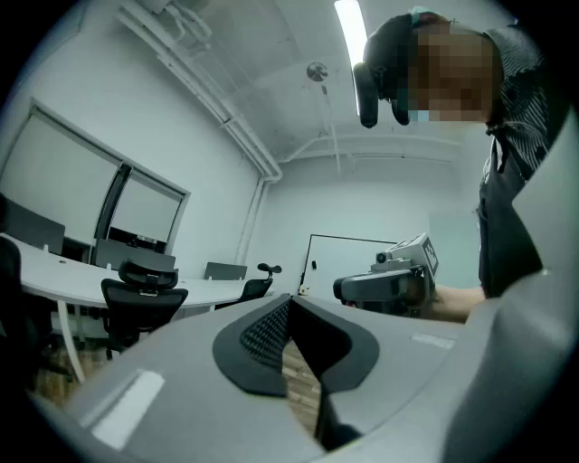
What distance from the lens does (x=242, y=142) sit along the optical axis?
1.904 metres

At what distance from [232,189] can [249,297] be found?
1707 mm

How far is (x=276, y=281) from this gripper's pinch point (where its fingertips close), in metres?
2.367

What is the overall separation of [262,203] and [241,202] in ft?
1.796

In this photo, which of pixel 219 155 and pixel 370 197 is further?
pixel 370 197

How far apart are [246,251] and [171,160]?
1903mm

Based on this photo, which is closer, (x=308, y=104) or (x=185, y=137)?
(x=185, y=137)

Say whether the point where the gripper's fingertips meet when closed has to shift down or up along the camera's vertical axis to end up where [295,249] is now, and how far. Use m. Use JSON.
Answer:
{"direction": "down", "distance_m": 0.315}

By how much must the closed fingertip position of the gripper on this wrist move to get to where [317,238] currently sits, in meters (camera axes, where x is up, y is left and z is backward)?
(-0.104, -0.404, -1.981)

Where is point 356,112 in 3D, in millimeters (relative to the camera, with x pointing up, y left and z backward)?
(1991, -1139, -1787)

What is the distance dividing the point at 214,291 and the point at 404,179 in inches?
140.02

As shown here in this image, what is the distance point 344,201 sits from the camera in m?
2.353

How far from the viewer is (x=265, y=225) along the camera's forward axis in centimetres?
271.4

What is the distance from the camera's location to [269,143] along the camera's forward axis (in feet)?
9.058

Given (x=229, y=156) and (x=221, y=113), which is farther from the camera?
(x=229, y=156)

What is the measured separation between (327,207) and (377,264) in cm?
231.7

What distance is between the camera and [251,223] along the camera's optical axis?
260.9 cm

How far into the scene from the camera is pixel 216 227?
1956 millimetres

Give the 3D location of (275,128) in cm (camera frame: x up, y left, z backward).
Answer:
(206.2, 31.2, -245.4)

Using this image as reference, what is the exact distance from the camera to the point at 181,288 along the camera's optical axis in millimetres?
1136

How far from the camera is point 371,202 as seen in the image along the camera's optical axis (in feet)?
7.155

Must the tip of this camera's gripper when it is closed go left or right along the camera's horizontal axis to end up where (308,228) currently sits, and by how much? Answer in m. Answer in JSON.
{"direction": "right", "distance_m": 0.320}

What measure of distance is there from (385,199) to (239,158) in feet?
8.916

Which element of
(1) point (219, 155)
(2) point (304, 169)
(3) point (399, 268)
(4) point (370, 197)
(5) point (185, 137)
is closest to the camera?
(3) point (399, 268)

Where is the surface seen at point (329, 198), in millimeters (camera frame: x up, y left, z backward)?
(556, -731, -2463)

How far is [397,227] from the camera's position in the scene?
1.910m

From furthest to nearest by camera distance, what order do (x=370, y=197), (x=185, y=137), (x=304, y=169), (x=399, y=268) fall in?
(x=304, y=169), (x=370, y=197), (x=185, y=137), (x=399, y=268)
